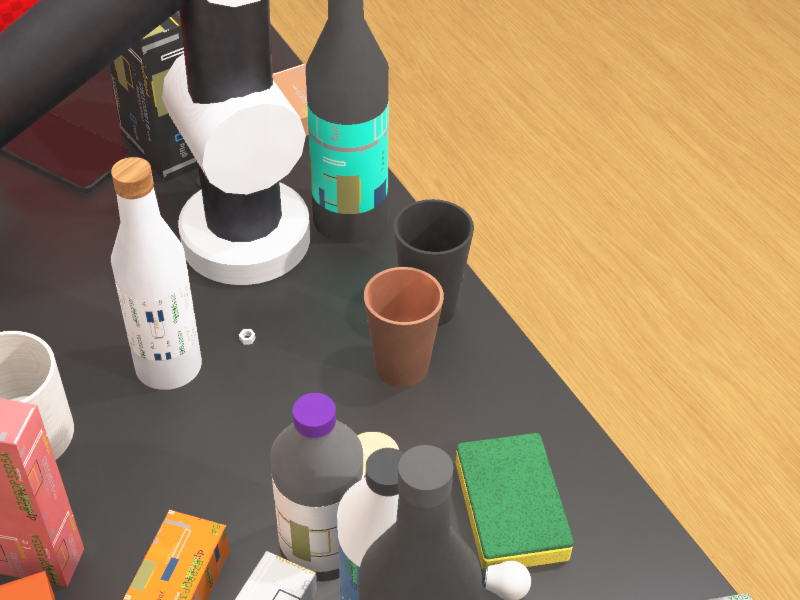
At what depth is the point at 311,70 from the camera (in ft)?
3.569

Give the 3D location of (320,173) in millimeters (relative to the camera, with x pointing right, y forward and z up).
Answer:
(-76, 1160, 121)

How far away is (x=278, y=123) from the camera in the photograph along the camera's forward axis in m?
1.058

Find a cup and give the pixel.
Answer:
(403, 340)

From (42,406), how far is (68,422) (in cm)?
5.6

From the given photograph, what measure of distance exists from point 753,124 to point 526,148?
549mm

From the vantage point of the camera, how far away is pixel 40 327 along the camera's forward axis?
44.46 inches

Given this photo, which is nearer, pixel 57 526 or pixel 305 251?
pixel 57 526

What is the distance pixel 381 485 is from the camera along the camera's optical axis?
2.576ft

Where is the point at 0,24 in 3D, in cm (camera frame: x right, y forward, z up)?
(-45.3, 137.3, 31.3)

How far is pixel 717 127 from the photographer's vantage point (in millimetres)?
2831

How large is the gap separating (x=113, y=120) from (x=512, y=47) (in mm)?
1852

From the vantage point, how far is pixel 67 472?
1018 mm

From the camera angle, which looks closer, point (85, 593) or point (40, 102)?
point (85, 593)

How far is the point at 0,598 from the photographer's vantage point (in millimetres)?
901

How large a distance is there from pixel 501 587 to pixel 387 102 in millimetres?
458

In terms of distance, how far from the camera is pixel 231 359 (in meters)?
1.106

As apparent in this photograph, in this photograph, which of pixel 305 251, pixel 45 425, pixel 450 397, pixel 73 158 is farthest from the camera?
pixel 73 158
